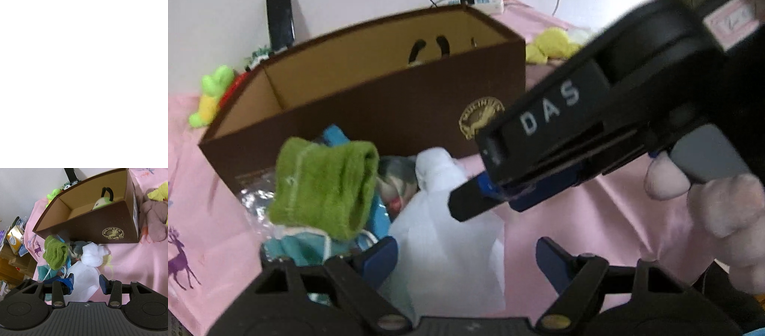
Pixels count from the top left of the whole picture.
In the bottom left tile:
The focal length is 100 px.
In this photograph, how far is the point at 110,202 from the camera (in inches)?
7.75

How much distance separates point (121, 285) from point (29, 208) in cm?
116.9

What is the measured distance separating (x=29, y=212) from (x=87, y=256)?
1114mm

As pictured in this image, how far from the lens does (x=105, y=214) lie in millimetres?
140

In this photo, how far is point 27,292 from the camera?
2.60 inches

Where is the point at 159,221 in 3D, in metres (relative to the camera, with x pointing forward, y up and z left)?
(0.139, 0.060, -0.147)

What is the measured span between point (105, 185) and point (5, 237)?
1151mm

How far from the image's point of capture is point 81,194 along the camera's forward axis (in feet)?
1.06

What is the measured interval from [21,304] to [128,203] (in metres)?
0.17

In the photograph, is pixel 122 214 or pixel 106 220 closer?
pixel 122 214

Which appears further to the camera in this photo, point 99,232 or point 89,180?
point 89,180

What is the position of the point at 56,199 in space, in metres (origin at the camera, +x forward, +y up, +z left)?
(0.362, 0.227, 0.120)

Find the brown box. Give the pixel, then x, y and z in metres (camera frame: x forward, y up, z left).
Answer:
(100, 224), at (0.166, 0.049, -0.030)

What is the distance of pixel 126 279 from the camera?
0.530 feet

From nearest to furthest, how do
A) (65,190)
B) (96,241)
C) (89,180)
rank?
(96,241), (89,180), (65,190)

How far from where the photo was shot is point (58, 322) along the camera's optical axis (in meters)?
0.04

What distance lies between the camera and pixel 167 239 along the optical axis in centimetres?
13.9

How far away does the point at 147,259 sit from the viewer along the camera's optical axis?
0.15 meters
